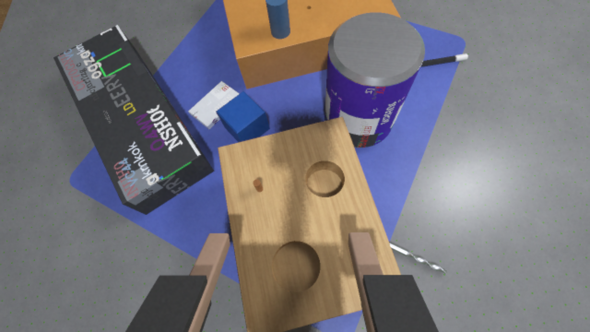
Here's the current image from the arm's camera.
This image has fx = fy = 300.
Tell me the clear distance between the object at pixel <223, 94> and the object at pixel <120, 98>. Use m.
0.012
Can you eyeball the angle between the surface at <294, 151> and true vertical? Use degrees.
90
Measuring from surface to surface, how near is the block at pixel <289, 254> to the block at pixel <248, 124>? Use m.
0.029
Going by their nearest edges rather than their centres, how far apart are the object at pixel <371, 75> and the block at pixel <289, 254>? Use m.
0.008
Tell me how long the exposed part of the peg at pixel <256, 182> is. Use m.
0.014
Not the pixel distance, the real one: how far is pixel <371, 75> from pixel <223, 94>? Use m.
0.189
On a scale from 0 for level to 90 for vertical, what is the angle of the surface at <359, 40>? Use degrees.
0
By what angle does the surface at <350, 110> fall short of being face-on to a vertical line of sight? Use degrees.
90
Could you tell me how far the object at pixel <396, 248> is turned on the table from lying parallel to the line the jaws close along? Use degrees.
27
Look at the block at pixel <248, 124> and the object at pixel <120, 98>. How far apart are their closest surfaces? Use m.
0.035
